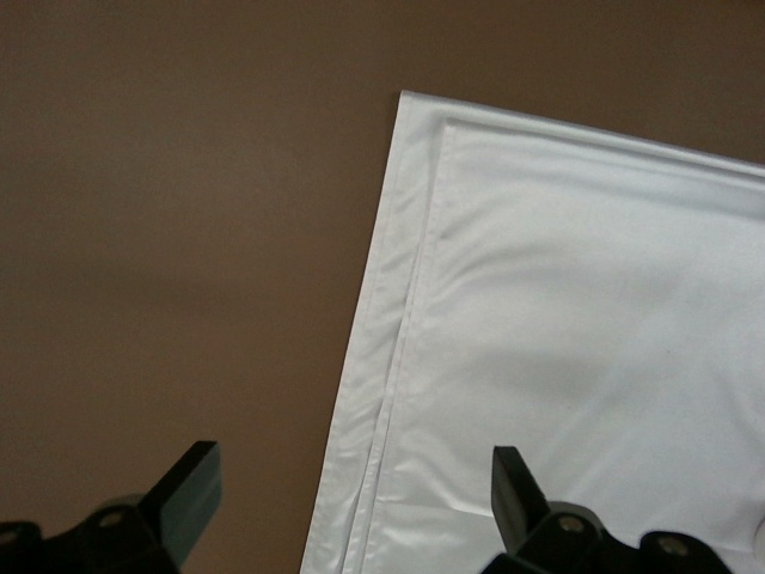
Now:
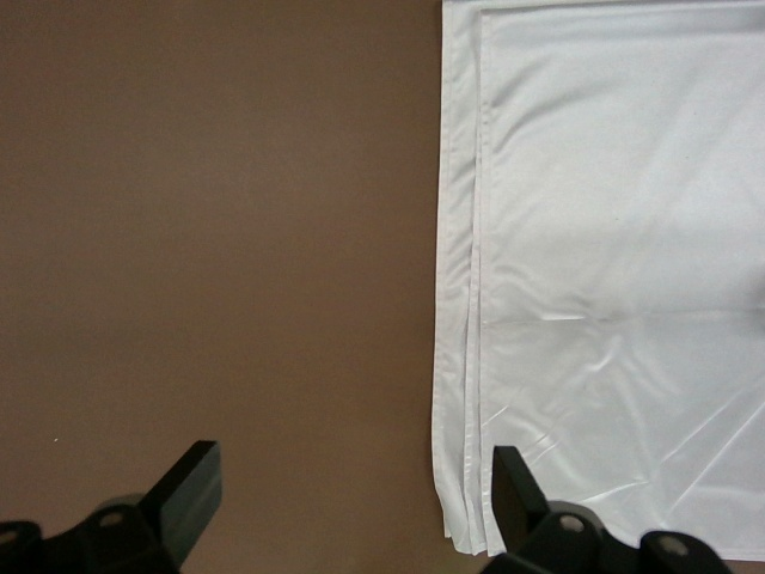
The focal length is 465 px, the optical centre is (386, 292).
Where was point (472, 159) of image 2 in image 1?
[402, 298]
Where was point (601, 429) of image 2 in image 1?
out of view
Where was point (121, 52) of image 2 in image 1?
out of view
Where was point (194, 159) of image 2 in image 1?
[41, 217]
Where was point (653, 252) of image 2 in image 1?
[605, 457]
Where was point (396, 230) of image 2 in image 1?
[289, 363]
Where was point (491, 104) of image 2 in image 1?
[439, 235]
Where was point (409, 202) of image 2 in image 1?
[312, 333]
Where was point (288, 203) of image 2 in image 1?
[156, 300]
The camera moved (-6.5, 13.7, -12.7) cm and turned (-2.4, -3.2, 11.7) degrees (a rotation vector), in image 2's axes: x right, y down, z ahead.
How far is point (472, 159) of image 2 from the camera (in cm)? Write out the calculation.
In image 1: (402, 298)
Lens distortion: small
Without the rotation = (402, 298) rotated by (2.4, 3.2, -11.7) degrees = (427, 273)
Disparity in y = 273 - 159 = 114 px
Pixels from centre = 273 - 292 = -19 px
Depth = (focal length * move down - pixels from centre * move ahead) / disparity = (465 * 13.7 - (-19) * (-12.7)) / 114 = (6370.5 - 241.3) / 114 = 6129.2 / 114 = 53.8 cm
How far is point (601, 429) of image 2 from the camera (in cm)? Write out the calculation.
In image 1: out of view, so can't triangulate
Estimated depth: about 60.1 cm
